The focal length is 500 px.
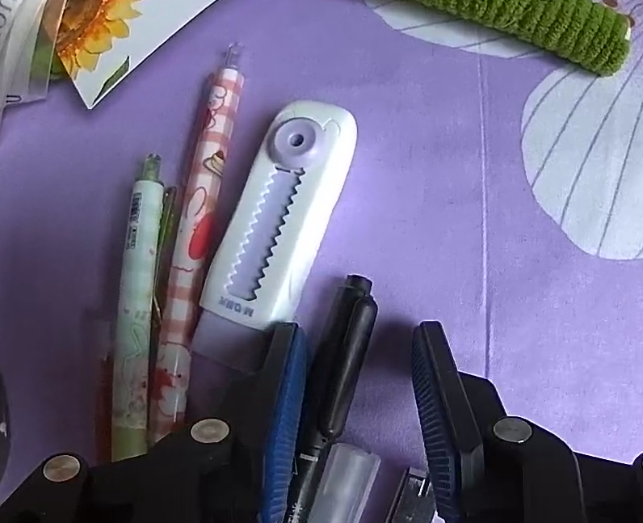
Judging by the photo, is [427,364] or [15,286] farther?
[15,286]

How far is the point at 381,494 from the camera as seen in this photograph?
0.402 feet

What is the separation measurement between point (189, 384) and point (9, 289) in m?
0.086

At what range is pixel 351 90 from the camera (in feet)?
0.508

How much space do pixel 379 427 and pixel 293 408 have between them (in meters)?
0.034

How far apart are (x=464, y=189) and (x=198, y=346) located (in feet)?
0.287

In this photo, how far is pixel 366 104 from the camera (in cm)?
15.3

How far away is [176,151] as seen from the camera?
0.531 feet

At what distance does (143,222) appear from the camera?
0.144m

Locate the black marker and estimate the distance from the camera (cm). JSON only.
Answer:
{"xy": [337, 383], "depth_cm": 12.4}

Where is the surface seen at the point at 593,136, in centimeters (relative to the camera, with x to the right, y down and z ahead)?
(8.4, -3.8, 13.5)

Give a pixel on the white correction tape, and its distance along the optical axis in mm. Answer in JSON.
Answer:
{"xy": [280, 213], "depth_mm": 134}

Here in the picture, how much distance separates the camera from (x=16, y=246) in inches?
6.55

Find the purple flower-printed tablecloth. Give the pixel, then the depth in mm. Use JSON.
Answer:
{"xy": [523, 221], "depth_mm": 134}

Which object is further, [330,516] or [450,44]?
[450,44]

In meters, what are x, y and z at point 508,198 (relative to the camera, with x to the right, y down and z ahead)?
(0.054, -0.018, 0.136)

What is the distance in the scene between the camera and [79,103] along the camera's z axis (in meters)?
0.178

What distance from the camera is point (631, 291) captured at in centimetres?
12.2

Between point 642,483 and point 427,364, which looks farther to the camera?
point 427,364

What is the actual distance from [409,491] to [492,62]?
0.132 m
